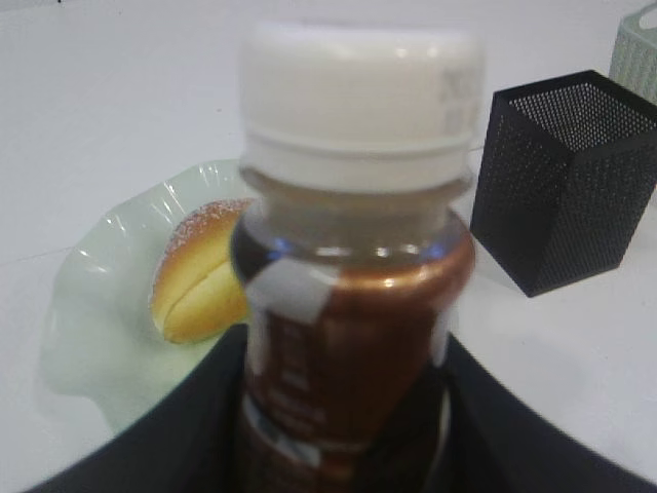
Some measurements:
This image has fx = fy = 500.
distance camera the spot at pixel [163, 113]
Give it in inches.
I'd estimate 20.9 in.
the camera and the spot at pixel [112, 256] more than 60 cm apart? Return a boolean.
false
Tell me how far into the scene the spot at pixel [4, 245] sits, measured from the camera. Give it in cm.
38.8 cm from the camera.
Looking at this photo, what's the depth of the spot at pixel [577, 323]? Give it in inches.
It's roughly 12.1 in from the lens.
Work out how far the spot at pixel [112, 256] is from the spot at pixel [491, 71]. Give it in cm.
Looks like 45.1 cm.
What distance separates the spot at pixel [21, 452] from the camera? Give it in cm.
About 26.4 cm from the camera.
